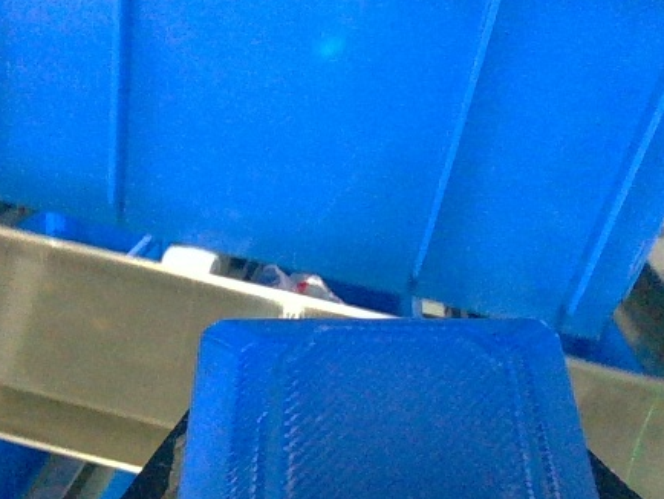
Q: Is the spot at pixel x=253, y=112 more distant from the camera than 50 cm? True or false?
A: False.
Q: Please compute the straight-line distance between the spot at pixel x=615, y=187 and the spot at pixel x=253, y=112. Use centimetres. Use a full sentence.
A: Going straight from the spot at pixel x=615, y=187 to the spot at pixel x=253, y=112 covers 14.7 cm.
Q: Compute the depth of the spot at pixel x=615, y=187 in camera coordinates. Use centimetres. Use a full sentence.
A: The range from the camera to the spot at pixel x=615, y=187 is 25.0 cm.
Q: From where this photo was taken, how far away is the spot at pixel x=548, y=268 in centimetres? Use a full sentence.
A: The spot at pixel x=548, y=268 is at a depth of 26.6 cm.
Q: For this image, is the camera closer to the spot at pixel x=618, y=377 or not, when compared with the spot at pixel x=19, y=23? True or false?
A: True.
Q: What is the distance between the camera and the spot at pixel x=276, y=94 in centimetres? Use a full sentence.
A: The depth of the spot at pixel x=276, y=94 is 24.8 cm.
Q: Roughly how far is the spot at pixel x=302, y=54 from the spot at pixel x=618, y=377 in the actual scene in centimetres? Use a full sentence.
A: A string stretched from the spot at pixel x=302, y=54 to the spot at pixel x=618, y=377 would measure 16.4 cm.
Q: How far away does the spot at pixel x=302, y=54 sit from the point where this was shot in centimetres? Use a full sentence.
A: From the lens, the spot at pixel x=302, y=54 is about 24.0 cm away.
